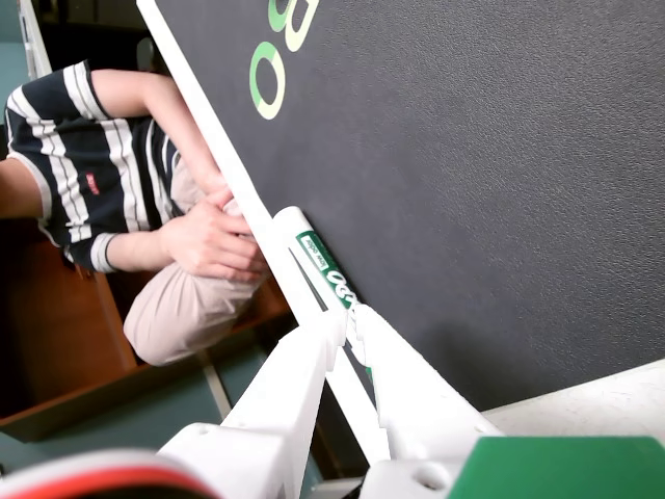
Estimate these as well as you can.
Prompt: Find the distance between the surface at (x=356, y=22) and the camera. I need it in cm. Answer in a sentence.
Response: It's roughly 12.6 cm from the lens.

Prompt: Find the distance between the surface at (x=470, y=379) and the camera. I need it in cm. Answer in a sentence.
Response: It's roughly 12.8 cm from the lens.

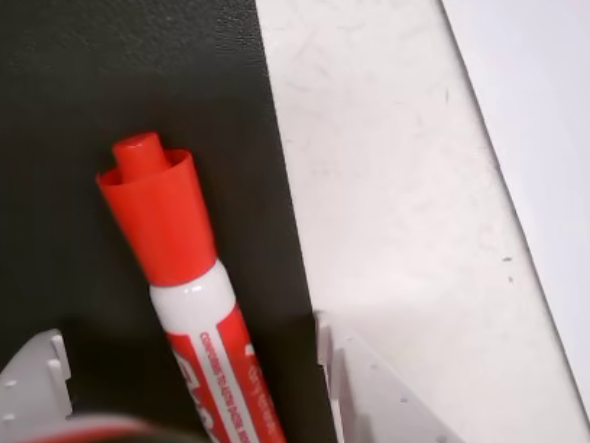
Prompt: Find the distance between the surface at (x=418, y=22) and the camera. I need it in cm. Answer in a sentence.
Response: It's roughly 7.1 cm from the lens.

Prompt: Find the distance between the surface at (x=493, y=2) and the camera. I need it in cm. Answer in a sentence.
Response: It's roughly 7.0 cm from the lens.

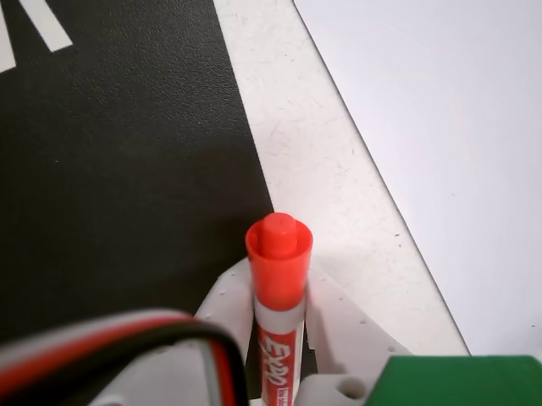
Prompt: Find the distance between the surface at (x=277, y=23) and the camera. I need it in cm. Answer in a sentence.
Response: It's roughly 6.1 cm from the lens.

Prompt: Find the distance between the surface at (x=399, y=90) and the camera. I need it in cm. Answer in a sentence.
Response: It's roughly 6.7 cm from the lens.

